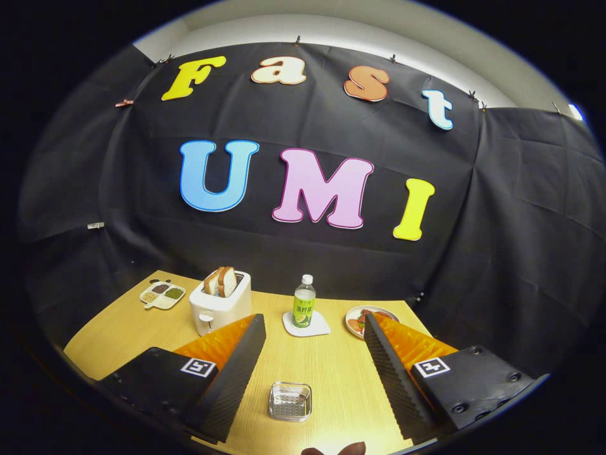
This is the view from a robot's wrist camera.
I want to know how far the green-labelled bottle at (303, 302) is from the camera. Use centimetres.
Approximately 56.3 cm.
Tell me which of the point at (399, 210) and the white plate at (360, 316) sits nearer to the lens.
That would be the white plate at (360, 316).
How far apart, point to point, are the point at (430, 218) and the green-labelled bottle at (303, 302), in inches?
Estimated: 29.5 in.
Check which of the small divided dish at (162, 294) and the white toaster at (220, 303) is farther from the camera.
The small divided dish.
